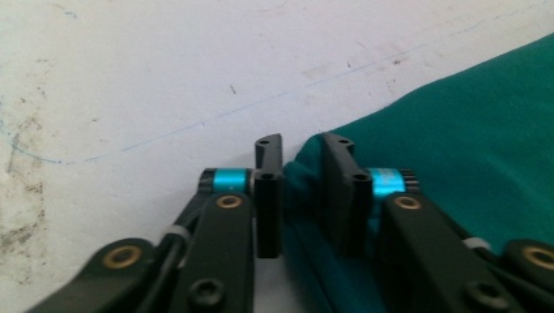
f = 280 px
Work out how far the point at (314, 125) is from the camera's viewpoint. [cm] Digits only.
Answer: 12.9
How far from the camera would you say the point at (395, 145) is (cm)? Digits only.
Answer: 10.4
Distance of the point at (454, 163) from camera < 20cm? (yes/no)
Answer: yes
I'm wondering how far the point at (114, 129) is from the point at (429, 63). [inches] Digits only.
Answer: 6.6
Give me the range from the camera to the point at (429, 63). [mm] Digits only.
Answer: 162
